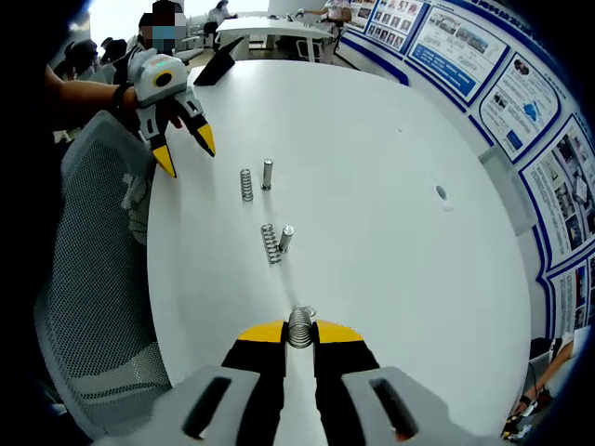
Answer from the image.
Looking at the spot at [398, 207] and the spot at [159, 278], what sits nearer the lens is the spot at [159, 278].
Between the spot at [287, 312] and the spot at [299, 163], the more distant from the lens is the spot at [299, 163].
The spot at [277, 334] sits 87 millimetres from the camera.
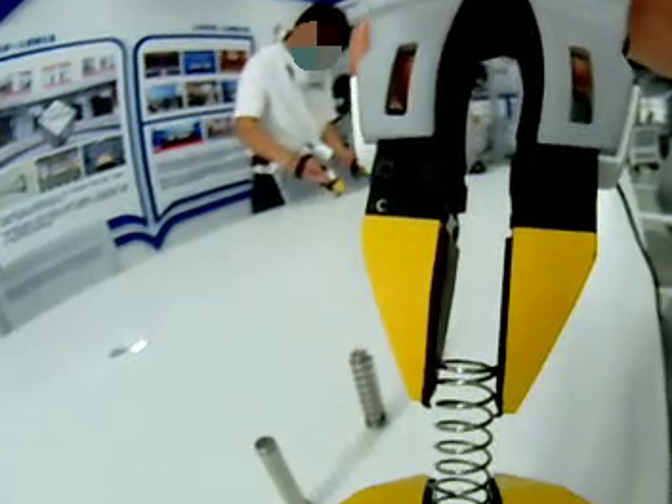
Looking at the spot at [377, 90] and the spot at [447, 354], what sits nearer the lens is the spot at [377, 90].
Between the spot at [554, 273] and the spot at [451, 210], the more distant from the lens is the spot at [451, 210].
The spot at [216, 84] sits 2466 millimetres from the camera.
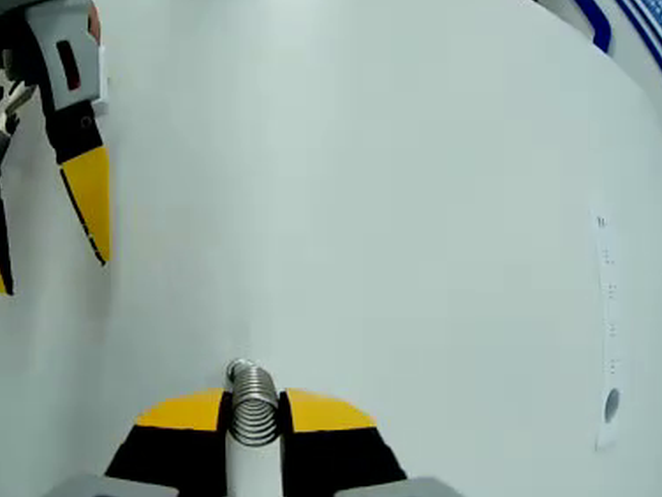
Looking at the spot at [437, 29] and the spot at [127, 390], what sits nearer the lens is the spot at [127, 390].
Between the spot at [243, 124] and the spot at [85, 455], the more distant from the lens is the spot at [243, 124].
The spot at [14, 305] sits 162 millimetres from the camera.
